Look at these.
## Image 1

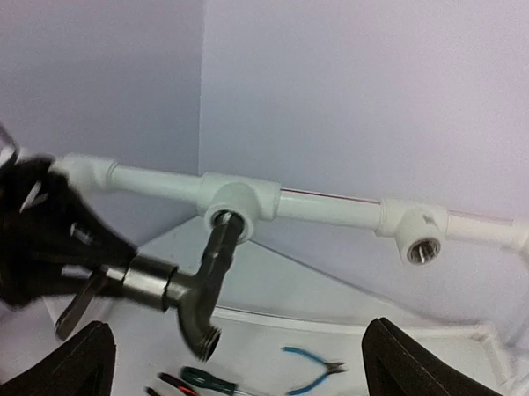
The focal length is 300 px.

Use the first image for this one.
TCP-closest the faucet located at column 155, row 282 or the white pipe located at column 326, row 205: The faucet.
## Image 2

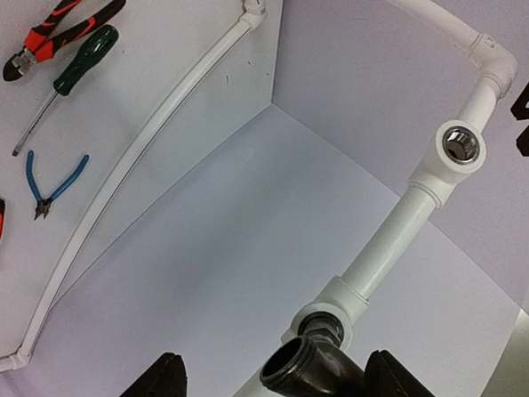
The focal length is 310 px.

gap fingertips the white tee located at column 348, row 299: 104 millimeters.
